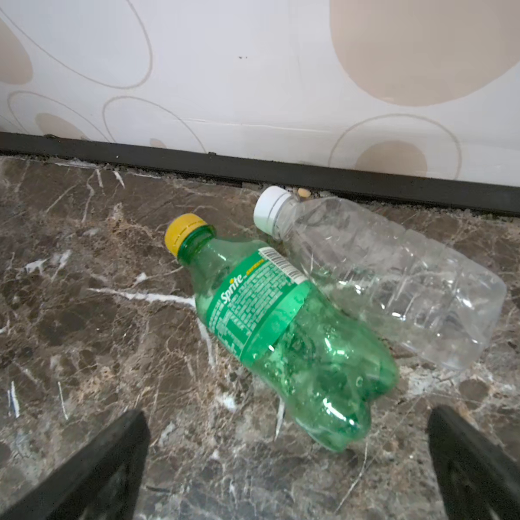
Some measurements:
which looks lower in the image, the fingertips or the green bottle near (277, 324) the fingertips
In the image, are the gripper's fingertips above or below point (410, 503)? above
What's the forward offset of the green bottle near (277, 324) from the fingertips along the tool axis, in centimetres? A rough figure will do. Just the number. 6
